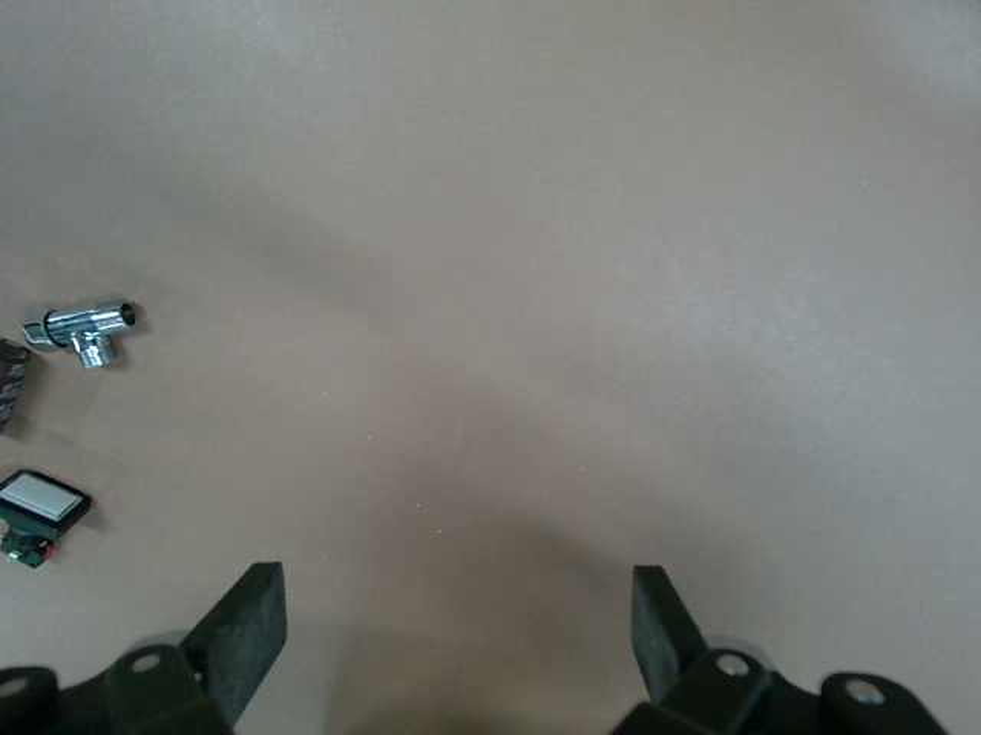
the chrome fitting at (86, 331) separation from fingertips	320 millimeters
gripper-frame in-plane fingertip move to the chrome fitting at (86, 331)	left by 239 millimeters, then up by 71 millimeters
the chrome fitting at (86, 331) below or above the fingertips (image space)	above
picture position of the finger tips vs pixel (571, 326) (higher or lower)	lower
